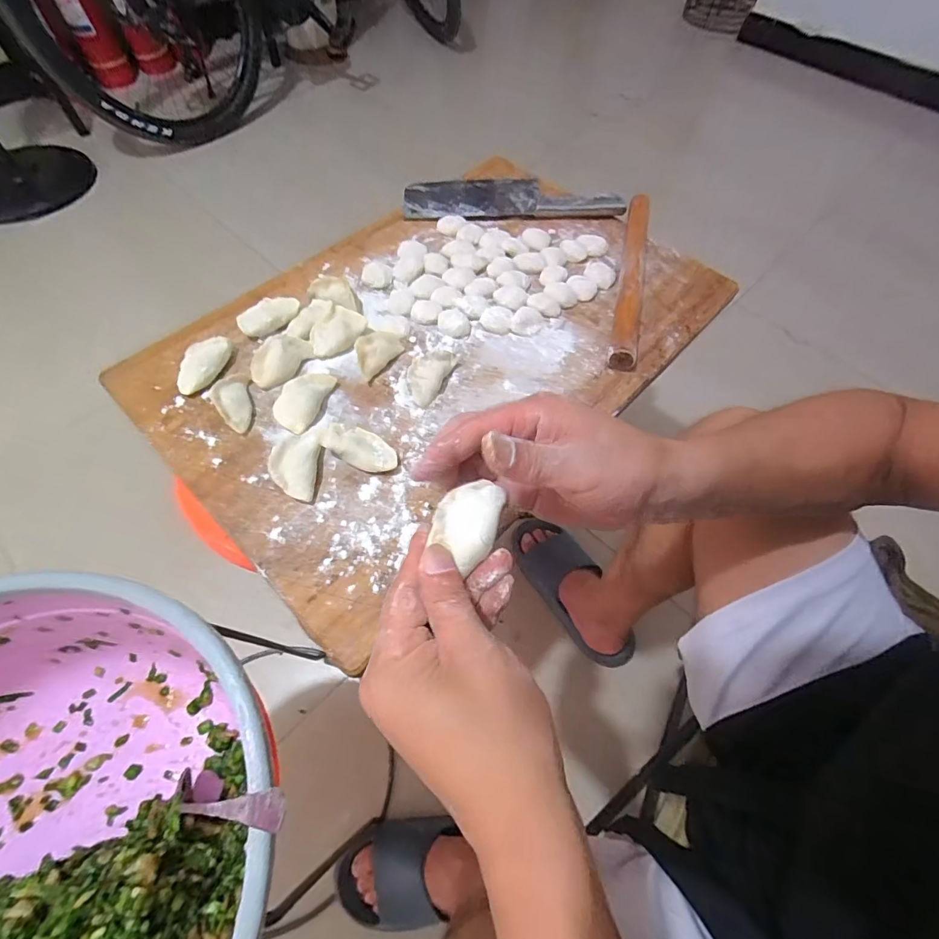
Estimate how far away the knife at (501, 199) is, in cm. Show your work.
Edges: (402, 201), (621, 198)
Physical size parallel to the image plane ~ 28.7 cm
Size in the image = sqrt((621 - 402)**2 + (201 - 198)**2) = 219 px
Focal length ~ 450 px
Distance from the camera = focal length * physical size / size in the image = 450 * 28.7 / 219 = 59.0 cm
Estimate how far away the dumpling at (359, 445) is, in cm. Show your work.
Edges: (323, 430), (397, 467)
Physical size parallel to the image plane ~ 7.3 cm
Size in the image = sqrt((397 - 323)**2 + (467 - 430)**2) = 83 px
Distance from the camera = focal length * physical size / size in the image = 450 * 7.3 / 83 = 39.6 cm
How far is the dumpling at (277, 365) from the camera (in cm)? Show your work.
Edges: (301, 339), (258, 386)
Physical size parallel to the image plane ~ 6.2 cm
Size in the image = sqrt((301 - 258)**2 + (386 - 339)**2) = 64 px
Distance from the camera = focal length * physical size / size in the image = 450 * 6.2 / 64 = 43.6 cm
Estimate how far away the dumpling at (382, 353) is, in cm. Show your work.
Edges: (361, 373), (401, 338)
Physical size parallel to the image plane ~ 5.2 cm
Size in the image = sqrt((401 - 361)**2 + (373 - 338)**2) = 53 px
Distance from the camera = focal length * physical size / size in the image = 450 * 5.2 / 53 = 44.2 cm
